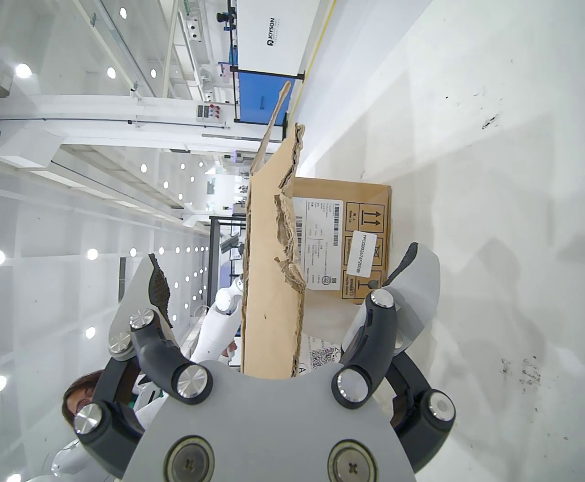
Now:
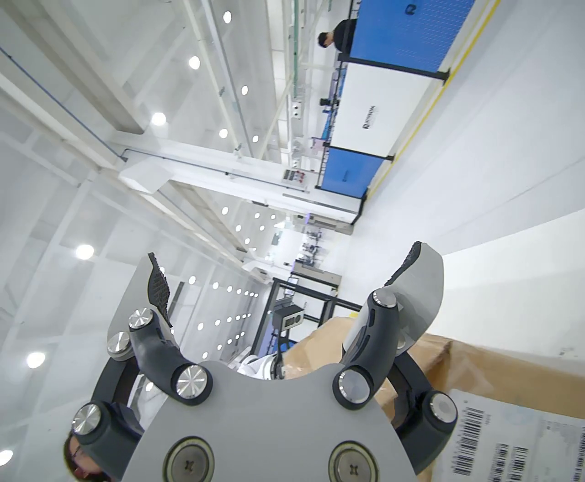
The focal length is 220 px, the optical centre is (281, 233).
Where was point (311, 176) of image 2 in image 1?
[227, 109]
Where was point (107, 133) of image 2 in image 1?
out of view
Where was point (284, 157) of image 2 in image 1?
[194, 91]
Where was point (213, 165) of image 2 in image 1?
[109, 115]
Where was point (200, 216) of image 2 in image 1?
[116, 180]
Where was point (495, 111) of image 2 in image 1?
[383, 14]
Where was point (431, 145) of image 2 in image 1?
[336, 57]
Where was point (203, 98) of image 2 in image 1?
[70, 34]
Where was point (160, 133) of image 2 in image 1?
[30, 89]
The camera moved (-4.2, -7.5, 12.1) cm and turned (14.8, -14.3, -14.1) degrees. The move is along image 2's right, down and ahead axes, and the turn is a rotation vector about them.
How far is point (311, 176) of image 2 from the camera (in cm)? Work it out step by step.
Match in image 1: (227, 109)
Lens distortion: small
Corrected for the turn = (227, 109) rotated by (-14.8, 14.3, 14.1) degrees = (307, 175)
Shift in x = 307 - 311 = -4 px, too small to triangulate
Estimated depth ≈ 442.6 cm
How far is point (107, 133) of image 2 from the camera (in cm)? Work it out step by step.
Match in image 1: out of view, so can't triangulate
Estimated depth ≈ 344.9 cm
